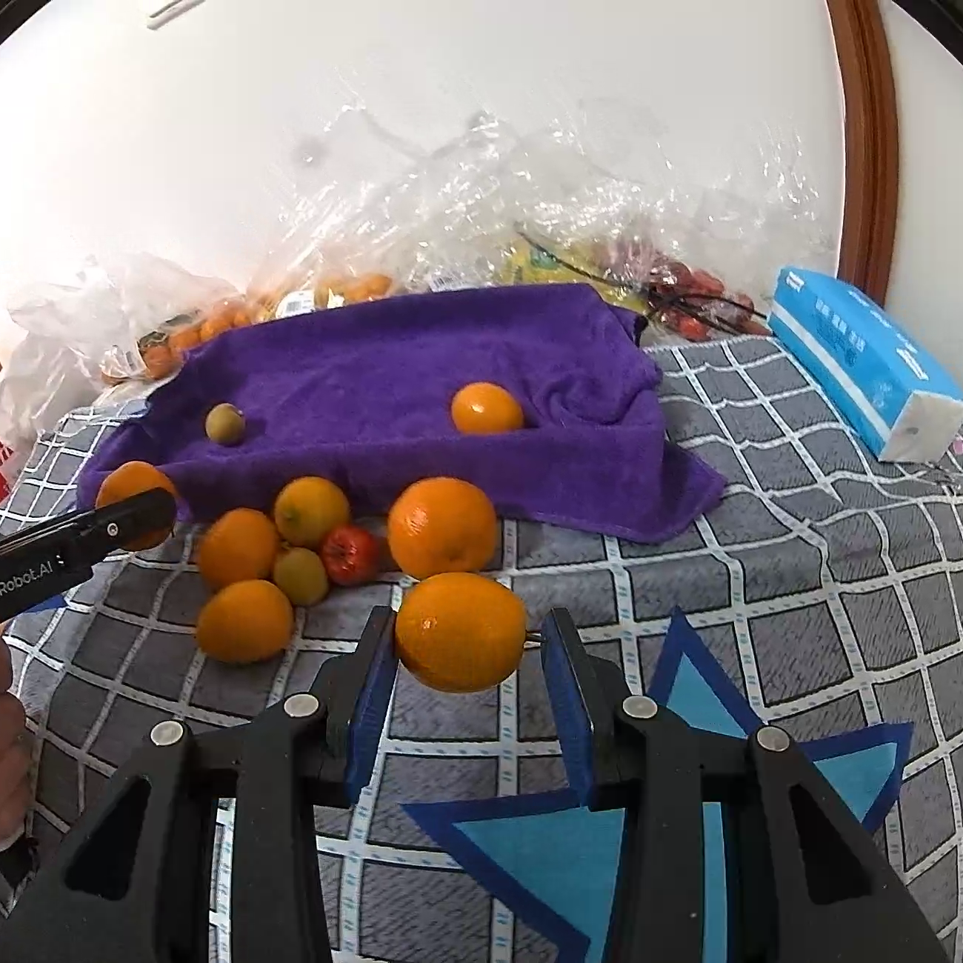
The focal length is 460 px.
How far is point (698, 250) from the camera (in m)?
0.324
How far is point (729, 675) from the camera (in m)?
0.130
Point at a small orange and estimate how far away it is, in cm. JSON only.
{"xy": [443, 526], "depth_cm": 16.1}
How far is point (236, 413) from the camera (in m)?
0.264
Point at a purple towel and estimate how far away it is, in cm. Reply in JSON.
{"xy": [344, 395], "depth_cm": 29.4}
